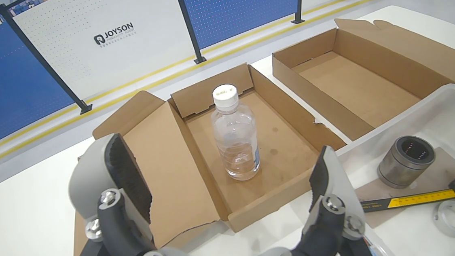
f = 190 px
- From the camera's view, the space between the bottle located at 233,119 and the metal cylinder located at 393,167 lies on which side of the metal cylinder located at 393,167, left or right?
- left
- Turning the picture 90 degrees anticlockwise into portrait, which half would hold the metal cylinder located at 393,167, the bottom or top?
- top
